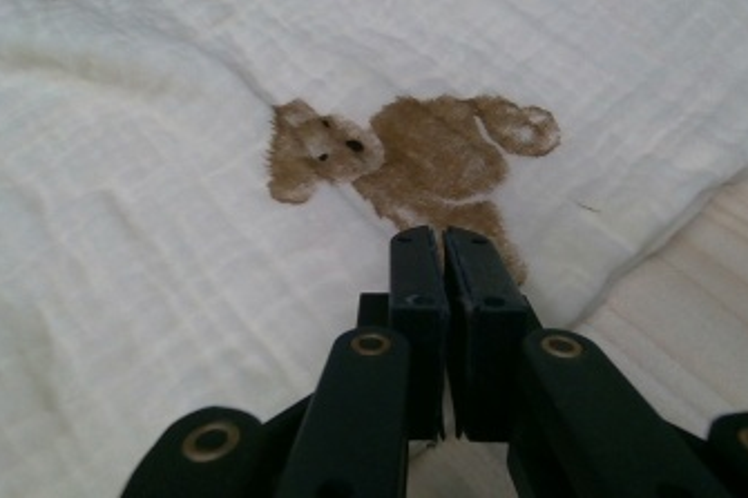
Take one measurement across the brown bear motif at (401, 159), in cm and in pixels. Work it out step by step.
True size ~ 6.5 cm
Edge pixels: (273, 124), (495, 185)
Apparent size = sqrt((495 - 273)**2 + (185 - 124)**2) = 230 px
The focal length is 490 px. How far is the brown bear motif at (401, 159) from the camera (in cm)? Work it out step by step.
Depth = focal length * true size / apparent size = 490 * 6.5 / 230 = 13.8 cm
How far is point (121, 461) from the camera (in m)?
0.104
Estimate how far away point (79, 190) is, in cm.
13.3
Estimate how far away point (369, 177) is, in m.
0.131
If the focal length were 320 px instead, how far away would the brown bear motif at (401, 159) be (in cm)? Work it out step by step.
Depth = focal length * true size / apparent size = 320 * 6.5 / 230 = 9.0 cm
